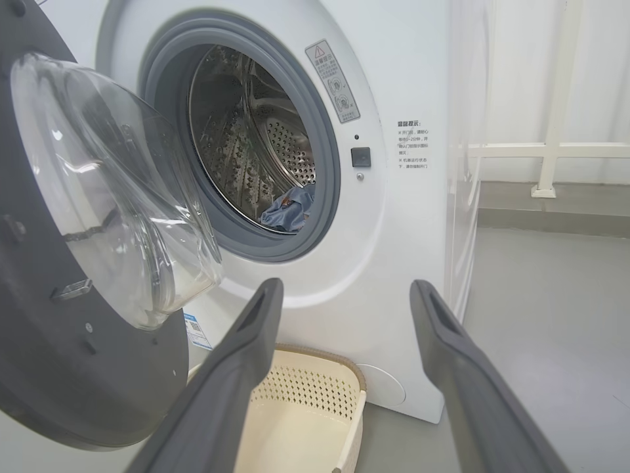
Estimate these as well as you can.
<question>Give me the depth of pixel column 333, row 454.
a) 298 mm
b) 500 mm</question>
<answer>b) 500 mm</answer>
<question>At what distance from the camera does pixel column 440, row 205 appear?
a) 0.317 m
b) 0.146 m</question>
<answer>a) 0.317 m</answer>
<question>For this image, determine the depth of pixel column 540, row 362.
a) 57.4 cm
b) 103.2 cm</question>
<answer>a) 57.4 cm</answer>
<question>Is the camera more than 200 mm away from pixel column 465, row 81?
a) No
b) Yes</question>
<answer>b) Yes</answer>
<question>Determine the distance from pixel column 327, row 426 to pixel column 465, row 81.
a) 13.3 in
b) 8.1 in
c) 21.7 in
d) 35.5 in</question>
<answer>c) 21.7 in</answer>
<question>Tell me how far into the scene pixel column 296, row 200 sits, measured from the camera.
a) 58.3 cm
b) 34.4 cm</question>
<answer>a) 58.3 cm</answer>
